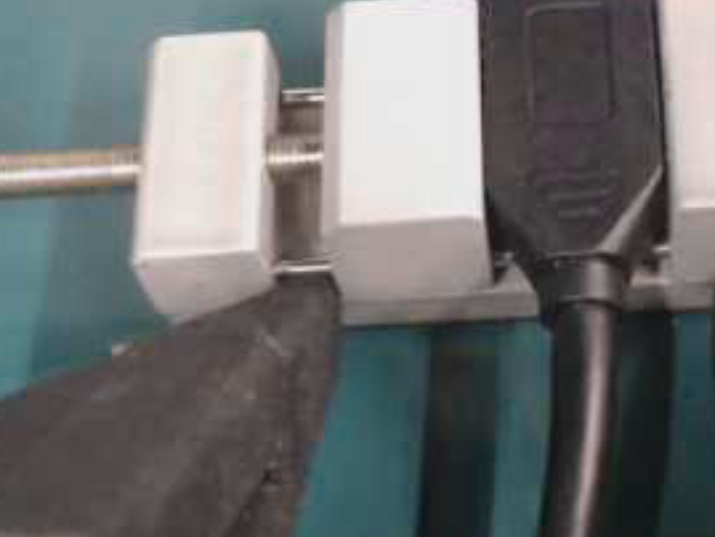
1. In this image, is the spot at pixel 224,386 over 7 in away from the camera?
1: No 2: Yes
1
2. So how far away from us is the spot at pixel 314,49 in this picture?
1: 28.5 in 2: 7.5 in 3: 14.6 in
2
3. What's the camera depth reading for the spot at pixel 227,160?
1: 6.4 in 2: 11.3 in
1
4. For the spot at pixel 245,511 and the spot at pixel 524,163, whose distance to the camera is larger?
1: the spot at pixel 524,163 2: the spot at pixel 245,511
1
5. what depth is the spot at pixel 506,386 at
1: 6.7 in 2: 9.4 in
1
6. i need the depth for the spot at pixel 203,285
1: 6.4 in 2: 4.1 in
1
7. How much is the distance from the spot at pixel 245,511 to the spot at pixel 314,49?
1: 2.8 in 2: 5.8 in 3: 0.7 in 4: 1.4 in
1
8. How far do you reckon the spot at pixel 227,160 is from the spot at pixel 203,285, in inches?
0.5 in
